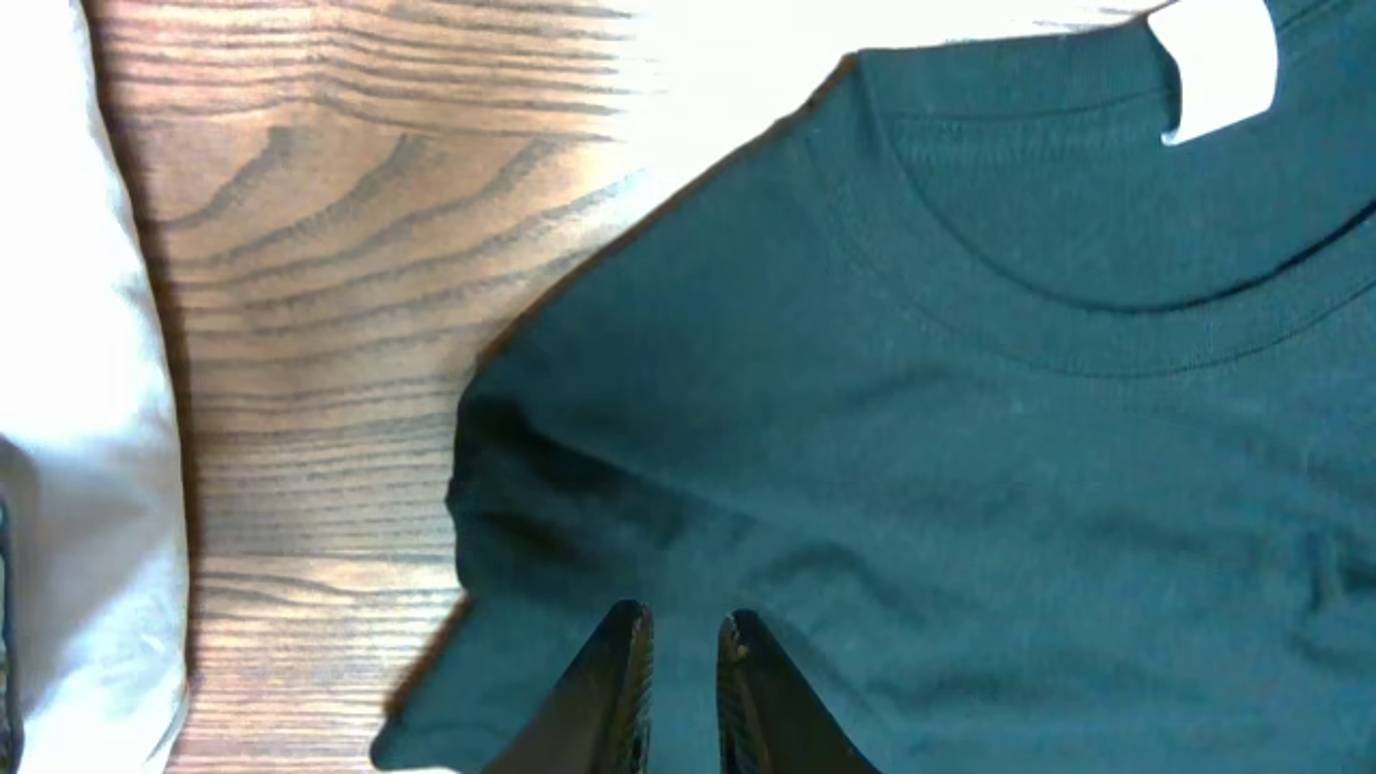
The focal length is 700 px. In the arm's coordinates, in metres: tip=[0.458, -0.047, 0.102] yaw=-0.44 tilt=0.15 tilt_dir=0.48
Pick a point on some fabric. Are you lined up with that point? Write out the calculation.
Fabric: at (968, 474)
Going straight down, the gripper lands at: (652, 381)
Offset right in the picture ≈ 0.098 m
Offset up in the picture ≈ -0.032 m
Picture right, in the arm's axes = (cos(yaw), sin(yaw)) = (cos(-0.44), sin(-0.44)) = (0.905, -0.426)
Picture up, in the arm's axes = (-sin(yaw), cos(yaw)) = (0.426, 0.905)
Move = offset right × picture right + offset up × picture up = 0.098 × (0.905, -0.426) + (-0.032) × (0.426, 0.905) = (0.075, -0.071) m
New position = tip + move = (0.458, -0.047) + (0.075, -0.071) = (0.533, -0.118) m
Distance to move = √(0.075² + (-0.071)²) = 0.103 m
Lined up (within 0.02 m)? 0.103 ≥ 0.02, so no
